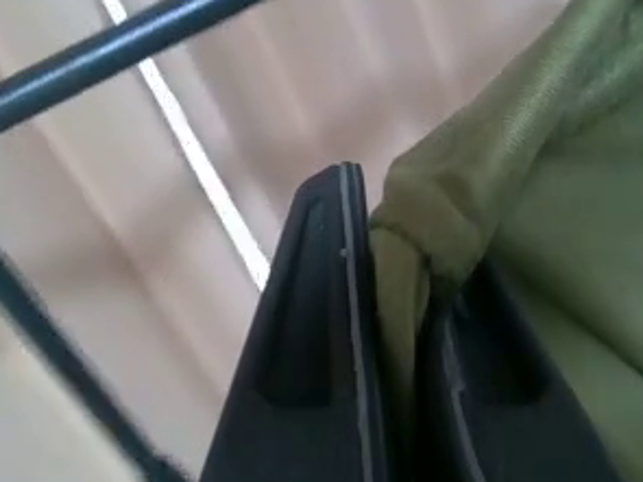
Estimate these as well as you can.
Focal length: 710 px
3D dist the point at [149, 306] to the point at [208, 393] (mm): 157
estimated depth of the point at [149, 306] (mm): 791
the point at [208, 393] distance from viewpoint (mm): 885
